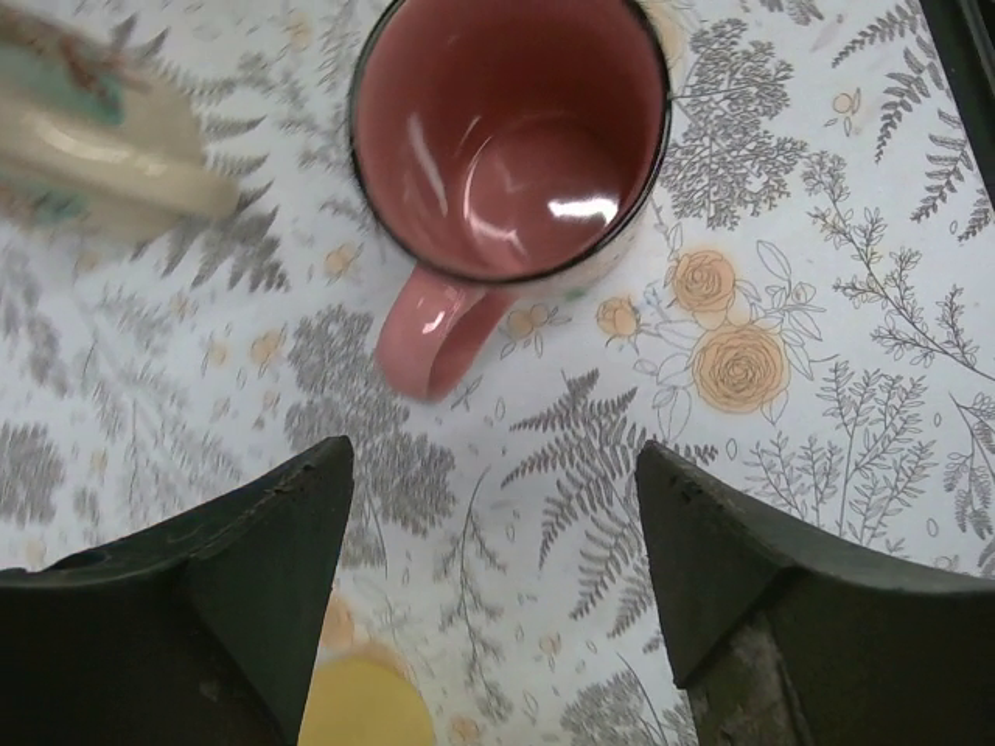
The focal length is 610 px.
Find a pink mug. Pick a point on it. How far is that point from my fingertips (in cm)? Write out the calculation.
Where the fingertips would meet: at (491, 457), depth: about 14.9 cm
Pink mug: at (509, 120), depth: about 24.7 cm
Ahead = object depth - fingertip depth = 24.7 - 14.9 = 9.8 cm
Right of the fingertips: about 0.6 cm
Down from the fingertips: about -12.5 cm
Distance = sqrt(ahead^2 + right^2 + down^2) = sqrt(9.8^2 + 0.6^2 + (-12.5)^2) = 15.9 cm
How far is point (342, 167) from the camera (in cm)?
28.7
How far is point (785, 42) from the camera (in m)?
0.249
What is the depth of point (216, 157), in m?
0.298
